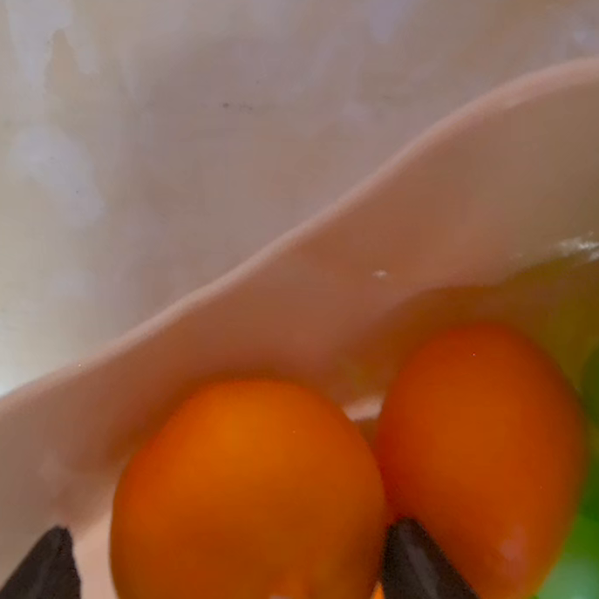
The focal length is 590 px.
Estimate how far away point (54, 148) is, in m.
0.140
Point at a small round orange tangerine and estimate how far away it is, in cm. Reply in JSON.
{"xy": [249, 502], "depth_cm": 8.4}
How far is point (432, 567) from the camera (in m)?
0.084
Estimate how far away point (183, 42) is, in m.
0.136
